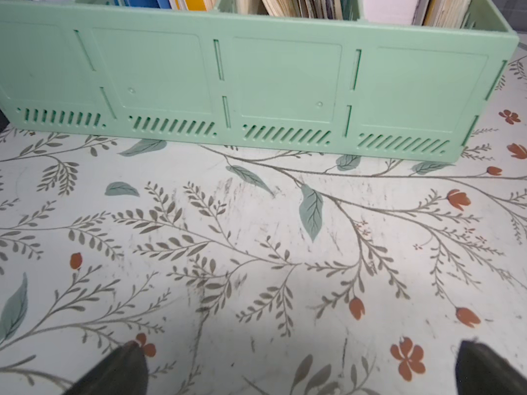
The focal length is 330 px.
Q1. The distance from the gripper fingertips to the green file organiser near column 217, row 83 is what? (in cm)
A1. From the end effector fingertips to the green file organiser near column 217, row 83 it is 16.1cm.

